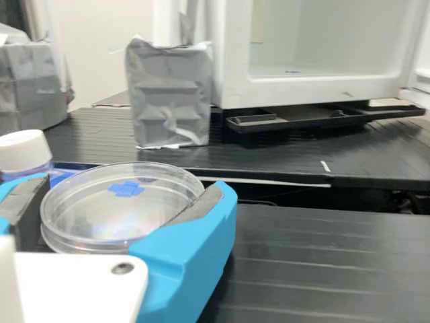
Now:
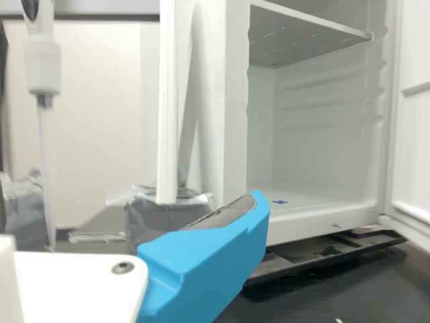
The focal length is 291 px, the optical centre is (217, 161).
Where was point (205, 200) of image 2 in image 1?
[204, 47]
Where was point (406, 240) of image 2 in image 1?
[423, 113]
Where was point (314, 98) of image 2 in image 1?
out of view
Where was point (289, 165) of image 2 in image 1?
[315, 41]
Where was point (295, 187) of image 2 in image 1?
[316, 65]
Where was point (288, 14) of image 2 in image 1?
out of view
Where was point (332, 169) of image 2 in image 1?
[360, 40]
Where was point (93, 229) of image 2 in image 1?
[115, 102]
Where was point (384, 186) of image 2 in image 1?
[412, 55]
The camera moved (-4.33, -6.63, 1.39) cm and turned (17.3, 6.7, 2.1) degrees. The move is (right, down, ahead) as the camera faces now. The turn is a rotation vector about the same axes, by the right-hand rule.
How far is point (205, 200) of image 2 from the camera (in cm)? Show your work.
Same point in image 1: (204, 47)
Lens distortion: small
Without the rotation = (204, 47) rotated by (-17.3, -6.7, -2.1) degrees = (169, 141)
Parallax in y = 141 - 200 = -59 px
Pixels from centre = 141 - 161 = -20 px
Depth = (focal length · move down - pixels from centre · move ahead) / parallax = (291 · (-6.63) - (-20) · 1.39) / (-59) = (-1929.33 - (-27.8)) / (-59) = -1901.53 / (-59) = 32.2 cm
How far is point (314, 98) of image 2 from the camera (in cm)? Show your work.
Same point in image 1: out of view, so can't triangulate
Estimated depth ≈ 61.7 cm
